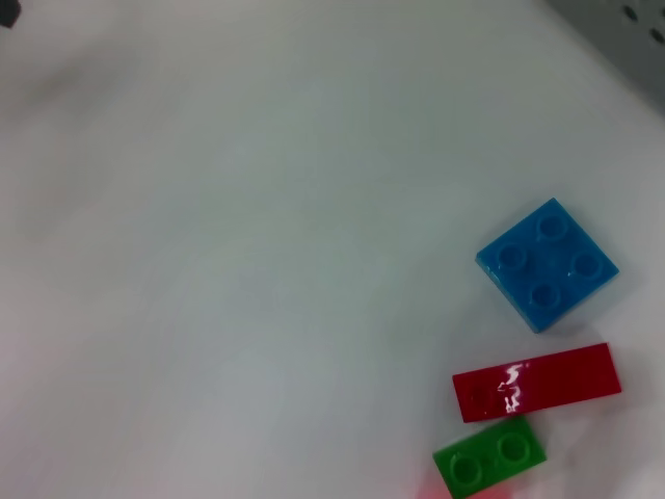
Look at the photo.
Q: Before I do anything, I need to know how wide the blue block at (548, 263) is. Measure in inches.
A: 1.3in
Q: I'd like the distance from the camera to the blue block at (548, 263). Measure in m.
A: 0.204m
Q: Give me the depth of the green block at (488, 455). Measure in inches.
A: 7.7in
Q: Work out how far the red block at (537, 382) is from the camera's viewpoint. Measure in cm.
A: 19.6cm
